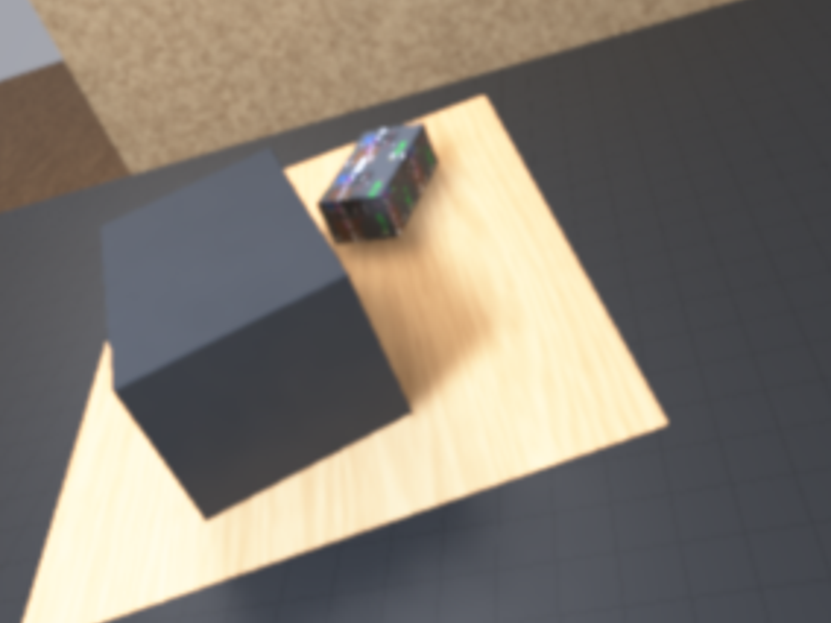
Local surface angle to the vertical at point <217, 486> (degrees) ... 0
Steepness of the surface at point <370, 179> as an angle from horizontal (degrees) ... 2
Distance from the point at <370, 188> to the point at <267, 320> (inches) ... 8.6
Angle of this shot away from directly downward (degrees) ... 56
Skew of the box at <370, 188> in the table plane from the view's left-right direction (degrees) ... 72
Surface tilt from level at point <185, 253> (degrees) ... 0
